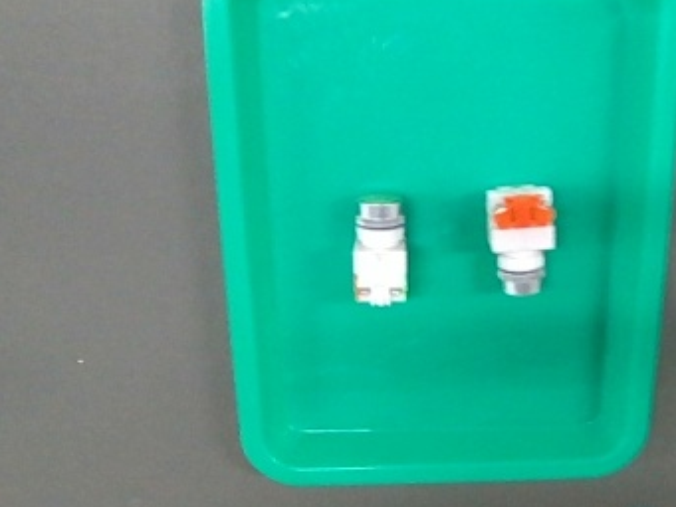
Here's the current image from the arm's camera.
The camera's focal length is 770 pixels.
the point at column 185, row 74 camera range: 465 mm
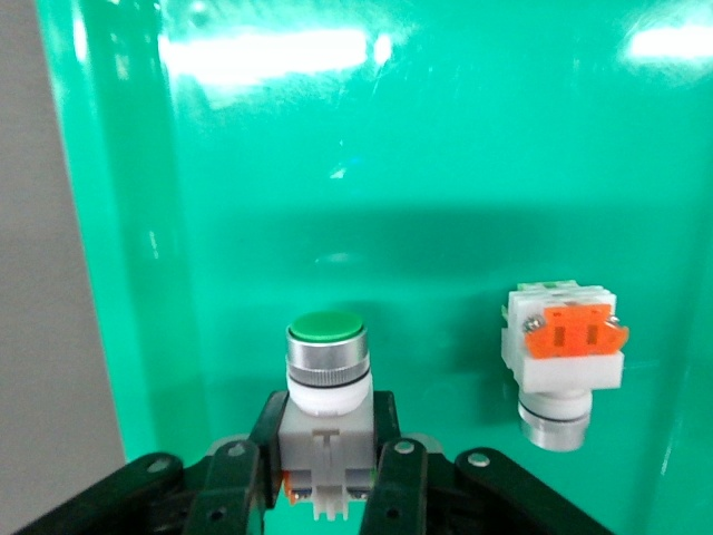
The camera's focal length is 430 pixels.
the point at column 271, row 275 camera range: 182 mm
